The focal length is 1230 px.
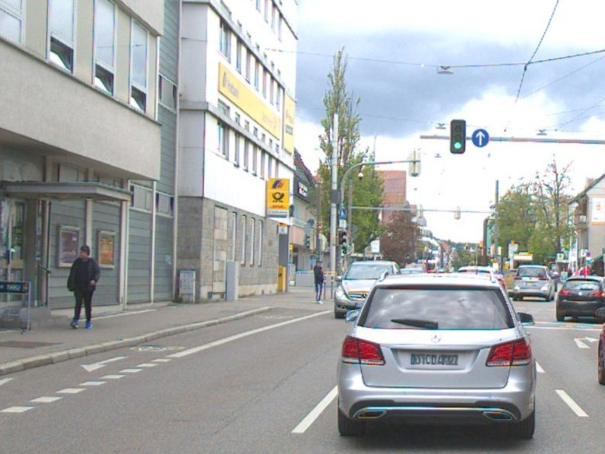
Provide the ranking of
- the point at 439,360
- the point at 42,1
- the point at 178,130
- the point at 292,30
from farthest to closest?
the point at 292,30 → the point at 178,130 → the point at 42,1 → the point at 439,360

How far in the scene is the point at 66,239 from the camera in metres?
32.1

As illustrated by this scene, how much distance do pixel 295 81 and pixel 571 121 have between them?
29.7m

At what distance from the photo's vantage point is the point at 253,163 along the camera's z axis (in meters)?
53.7

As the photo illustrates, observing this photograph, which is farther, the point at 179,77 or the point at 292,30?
the point at 292,30

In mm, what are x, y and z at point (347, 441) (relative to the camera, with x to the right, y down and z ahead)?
(407, 1849, 11123)

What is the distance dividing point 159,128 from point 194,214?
7423 millimetres

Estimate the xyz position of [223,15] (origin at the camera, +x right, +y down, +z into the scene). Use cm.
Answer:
(-283, -729, 4555)

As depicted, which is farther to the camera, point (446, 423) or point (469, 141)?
point (469, 141)

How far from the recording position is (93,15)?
99.5 feet

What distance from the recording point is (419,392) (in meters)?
10.2

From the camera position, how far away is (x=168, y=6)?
121 feet

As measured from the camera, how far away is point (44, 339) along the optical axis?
79.1ft

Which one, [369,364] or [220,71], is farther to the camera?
[220,71]

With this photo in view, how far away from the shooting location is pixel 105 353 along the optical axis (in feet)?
73.5

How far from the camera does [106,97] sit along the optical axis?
101 ft

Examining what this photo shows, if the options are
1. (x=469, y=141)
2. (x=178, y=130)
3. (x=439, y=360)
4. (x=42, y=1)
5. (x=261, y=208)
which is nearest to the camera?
(x=439, y=360)

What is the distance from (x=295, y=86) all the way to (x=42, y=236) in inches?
1533

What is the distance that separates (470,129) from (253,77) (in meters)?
15.9

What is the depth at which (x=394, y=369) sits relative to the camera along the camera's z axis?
1019 cm

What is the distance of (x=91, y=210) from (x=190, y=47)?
1197cm

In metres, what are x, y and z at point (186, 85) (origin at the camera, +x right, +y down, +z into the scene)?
(-3.95, -4.64, 43.47)

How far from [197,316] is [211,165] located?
31.4 feet
